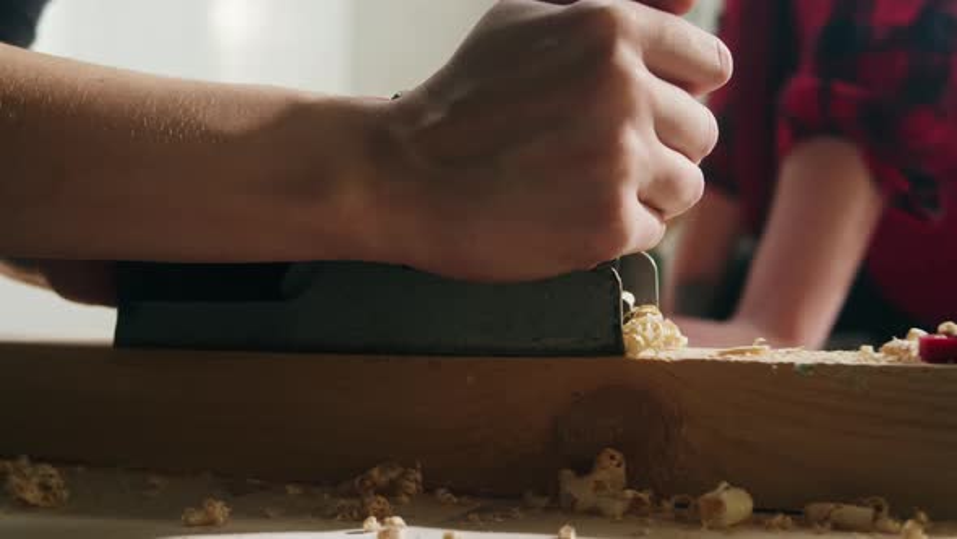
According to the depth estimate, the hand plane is 536mm from the camera.
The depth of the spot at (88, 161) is 497mm.
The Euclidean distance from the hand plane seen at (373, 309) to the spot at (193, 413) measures 84mm.
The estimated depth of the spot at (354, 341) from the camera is 542mm.
